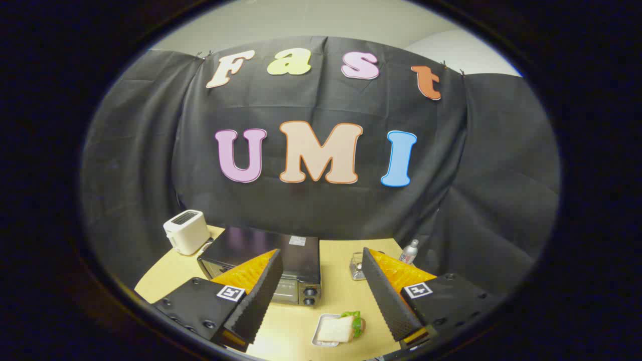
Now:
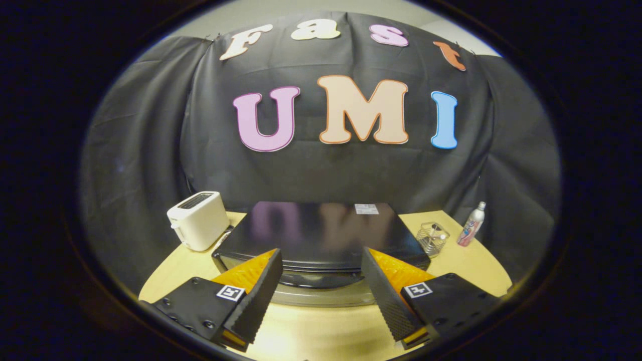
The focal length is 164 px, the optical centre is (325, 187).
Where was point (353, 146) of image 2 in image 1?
[308, 184]
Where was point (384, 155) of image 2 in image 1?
[336, 192]
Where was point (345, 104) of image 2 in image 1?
[301, 148]
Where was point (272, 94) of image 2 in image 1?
[244, 134]
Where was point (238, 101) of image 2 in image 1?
[219, 135]
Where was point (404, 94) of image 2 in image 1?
[358, 136]
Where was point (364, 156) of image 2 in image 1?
[318, 192]
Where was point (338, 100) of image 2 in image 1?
[295, 144]
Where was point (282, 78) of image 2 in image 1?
[254, 117]
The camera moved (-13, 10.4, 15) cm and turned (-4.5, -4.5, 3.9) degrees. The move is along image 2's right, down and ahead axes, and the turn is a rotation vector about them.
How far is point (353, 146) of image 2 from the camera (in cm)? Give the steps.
Same point in image 1: (308, 184)
Lens distortion: too large to triangulate
Depth by eye ≈ 59.6 cm
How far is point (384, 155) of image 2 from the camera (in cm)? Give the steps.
Same point in image 1: (336, 192)
Lens distortion: too large to triangulate
Depth by eye ≈ 60.5 cm
